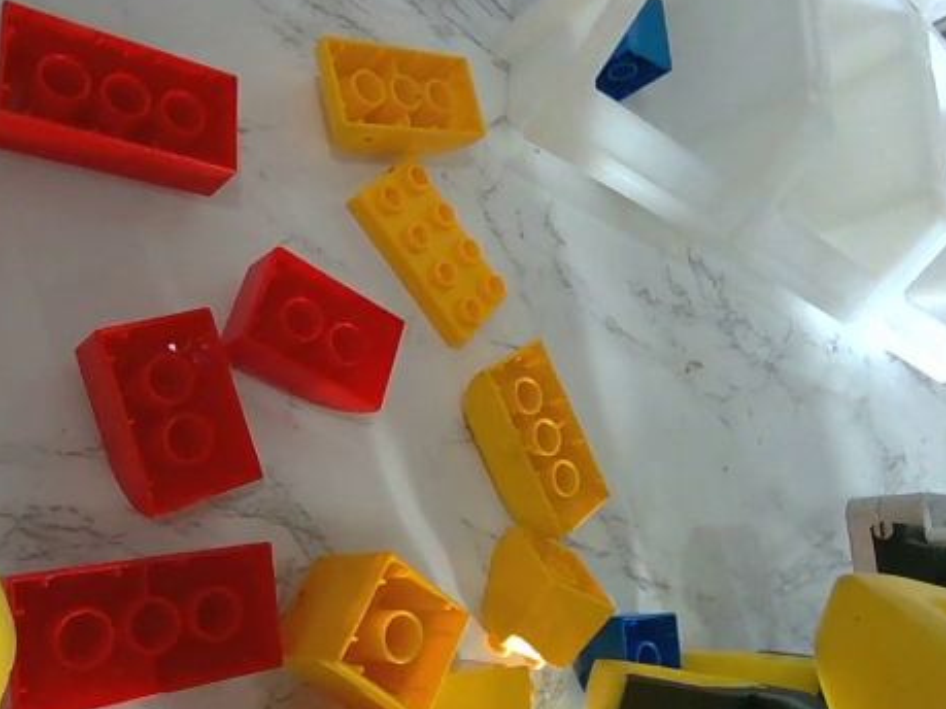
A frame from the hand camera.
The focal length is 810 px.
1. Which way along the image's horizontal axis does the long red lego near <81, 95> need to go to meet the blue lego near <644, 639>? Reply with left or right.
right
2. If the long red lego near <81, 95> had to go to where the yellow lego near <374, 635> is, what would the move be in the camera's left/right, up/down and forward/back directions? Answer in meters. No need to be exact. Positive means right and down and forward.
(+0.08, +0.14, +0.00)
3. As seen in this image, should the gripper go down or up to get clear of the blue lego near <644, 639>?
up
